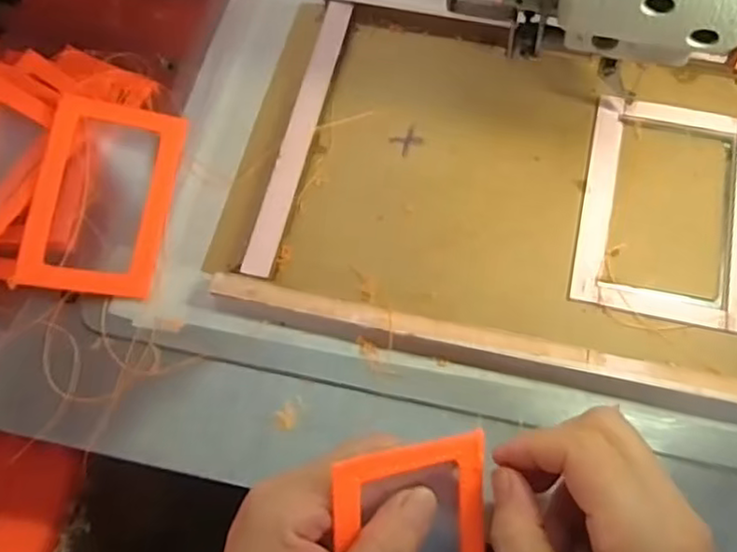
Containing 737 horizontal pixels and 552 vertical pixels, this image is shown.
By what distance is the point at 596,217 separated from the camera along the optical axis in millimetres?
340

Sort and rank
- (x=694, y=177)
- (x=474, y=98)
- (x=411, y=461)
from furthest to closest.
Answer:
(x=474, y=98) > (x=694, y=177) > (x=411, y=461)

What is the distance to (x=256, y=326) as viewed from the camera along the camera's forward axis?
34.5 cm

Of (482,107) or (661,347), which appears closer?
(661,347)

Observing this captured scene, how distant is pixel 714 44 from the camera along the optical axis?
23.8cm

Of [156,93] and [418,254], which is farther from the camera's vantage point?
[156,93]

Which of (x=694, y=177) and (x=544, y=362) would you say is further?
(x=694, y=177)

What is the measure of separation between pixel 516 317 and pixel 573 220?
0.061 metres

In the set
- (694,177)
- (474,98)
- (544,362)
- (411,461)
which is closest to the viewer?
(411,461)

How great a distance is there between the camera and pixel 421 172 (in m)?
0.365

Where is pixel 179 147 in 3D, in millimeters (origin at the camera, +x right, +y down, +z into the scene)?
(-102, -72, 383)

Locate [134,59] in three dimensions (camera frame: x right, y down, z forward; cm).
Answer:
(-13.6, -12.9, 41.4)

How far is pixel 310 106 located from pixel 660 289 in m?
0.214

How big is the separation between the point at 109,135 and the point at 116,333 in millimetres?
112

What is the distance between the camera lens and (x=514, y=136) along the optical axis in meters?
0.365

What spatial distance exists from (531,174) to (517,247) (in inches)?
1.70

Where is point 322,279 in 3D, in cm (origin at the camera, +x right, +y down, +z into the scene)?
(-2.1, 0.2, 34.6)

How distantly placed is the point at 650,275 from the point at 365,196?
0.155m

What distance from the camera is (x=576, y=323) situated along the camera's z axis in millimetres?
324

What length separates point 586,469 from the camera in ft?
0.772

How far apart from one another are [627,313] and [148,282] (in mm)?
245

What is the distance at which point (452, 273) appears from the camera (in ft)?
1.129

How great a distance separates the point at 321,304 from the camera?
33.1 centimetres
